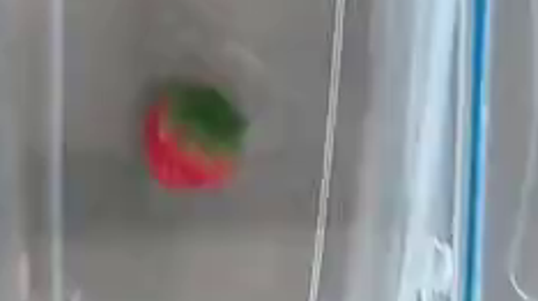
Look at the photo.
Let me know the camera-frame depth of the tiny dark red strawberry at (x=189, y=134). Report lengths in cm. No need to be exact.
The z-distance from the camera to the tiny dark red strawberry at (x=189, y=134) is 28 cm.
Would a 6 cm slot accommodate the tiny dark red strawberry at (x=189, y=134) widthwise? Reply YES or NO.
YES.
